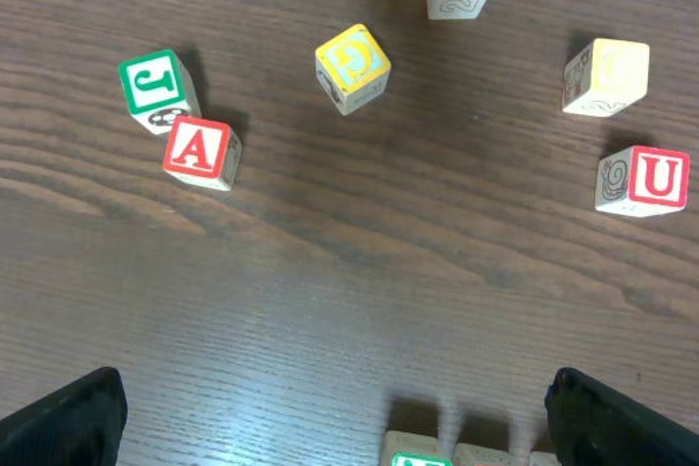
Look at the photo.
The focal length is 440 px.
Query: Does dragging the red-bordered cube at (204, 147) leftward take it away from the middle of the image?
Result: Yes
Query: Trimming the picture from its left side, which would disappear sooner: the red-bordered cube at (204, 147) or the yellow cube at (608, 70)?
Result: The red-bordered cube
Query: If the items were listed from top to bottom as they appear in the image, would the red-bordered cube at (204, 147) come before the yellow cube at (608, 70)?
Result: No
